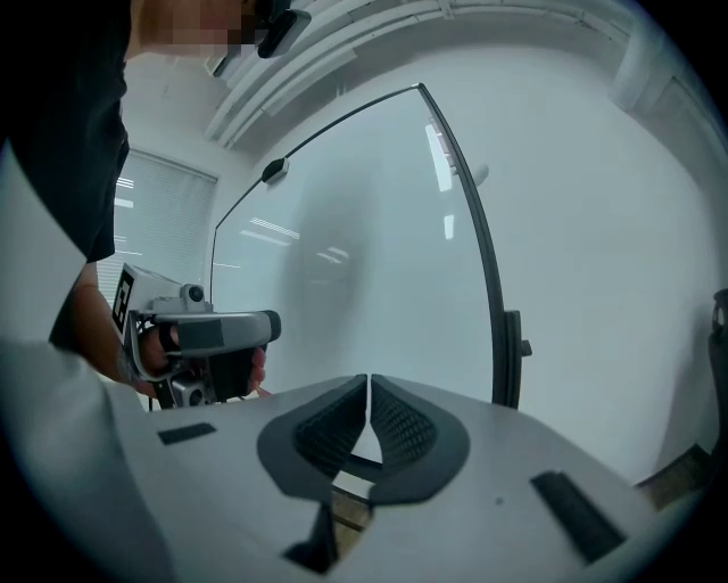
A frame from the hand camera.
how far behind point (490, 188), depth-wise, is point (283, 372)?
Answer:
Around 161 millimetres deeper.
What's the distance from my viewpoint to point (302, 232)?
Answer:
416 millimetres.
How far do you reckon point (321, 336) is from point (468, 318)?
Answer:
About 291 millimetres, straight-line.
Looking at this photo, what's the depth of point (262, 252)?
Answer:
Its depth is about 513 millimetres.
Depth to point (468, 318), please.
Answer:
Somewhere near 233 millimetres.
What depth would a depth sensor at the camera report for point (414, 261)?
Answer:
Looks like 277 millimetres.
